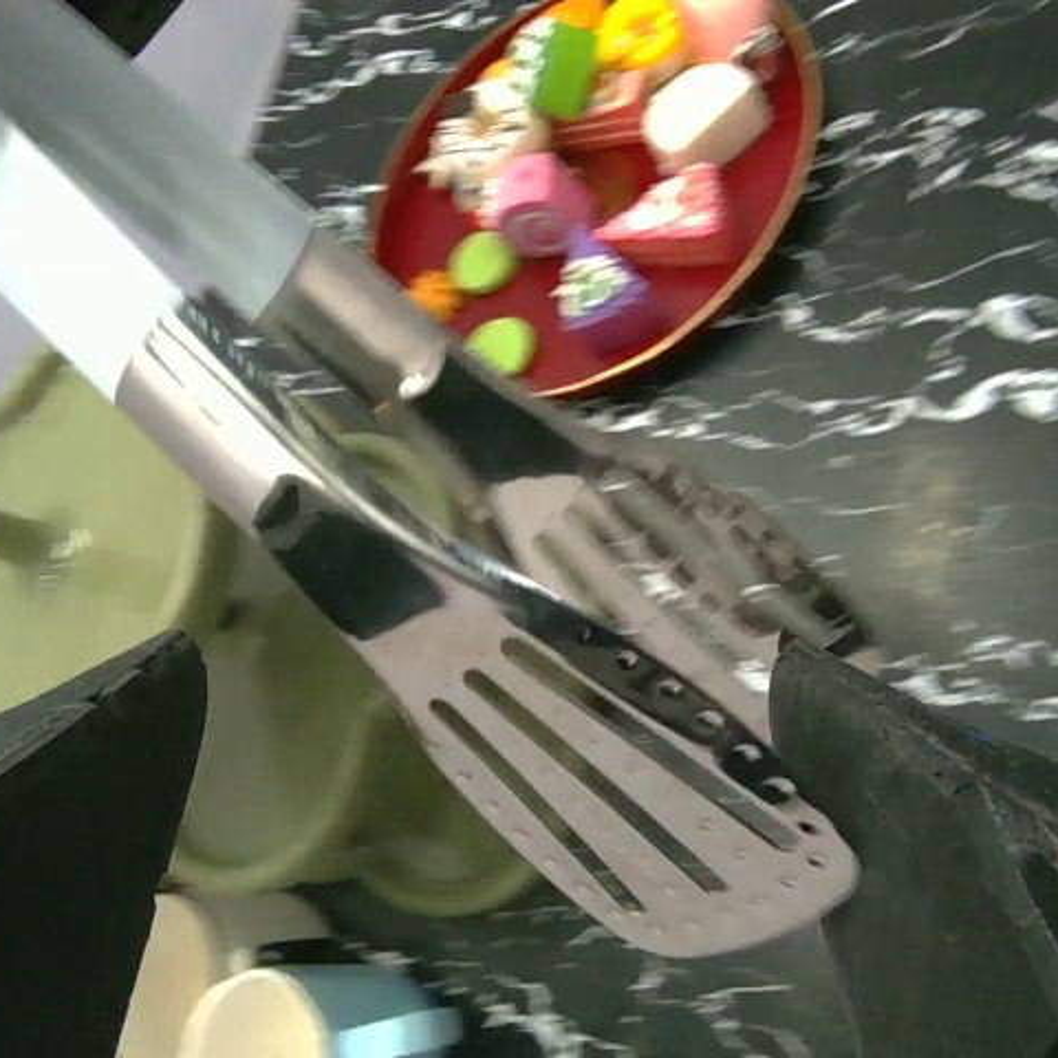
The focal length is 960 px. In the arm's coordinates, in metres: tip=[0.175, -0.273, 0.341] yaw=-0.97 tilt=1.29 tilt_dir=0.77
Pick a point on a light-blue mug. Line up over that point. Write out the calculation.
Light-blue mug: at (292, 1012)
Spot straight below the gripper: (483, 651)
Gap right in the picture ≈ -0.226 m
Gap up in the picture ≈ -0.080 m
Picture right, in the arm's axes = (cos(yaw), sin(yaw)) = (cos(-0.97), sin(-0.97)) = (0.565, -0.825)
Picture up, in the arm's axes = (-sin(yaw), cos(yaw)) = (0.825, 0.565)
Move = gap right × picture right + gap up × picture up = -0.226 × (0.565, -0.825) + (-0.080) × (0.825, 0.565) = (-0.194, 0.141) m
Goal = tip + move = (0.175, -0.273) + (-0.194, 0.141) = (-0.019, -0.132) m
Length of the move = √((-0.194)² + 0.141²) = 0.240 m
Lined up before moving (within 0.02 m)? 0.240 ≥ 0.02, so no
